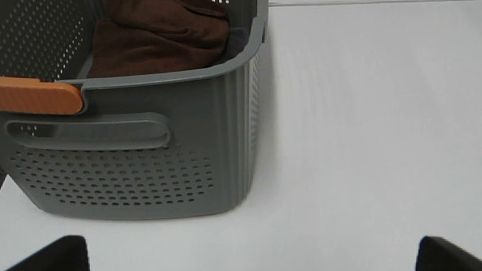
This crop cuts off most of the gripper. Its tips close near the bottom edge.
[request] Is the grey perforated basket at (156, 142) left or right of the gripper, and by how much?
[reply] Best guess: 2.6 inches left.
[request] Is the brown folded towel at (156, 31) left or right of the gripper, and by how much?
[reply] Best guess: 4.3 inches left.
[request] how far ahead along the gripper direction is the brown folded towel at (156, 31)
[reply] Approximately 16.2 inches.
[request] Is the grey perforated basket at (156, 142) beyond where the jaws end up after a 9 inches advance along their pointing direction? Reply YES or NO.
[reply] NO
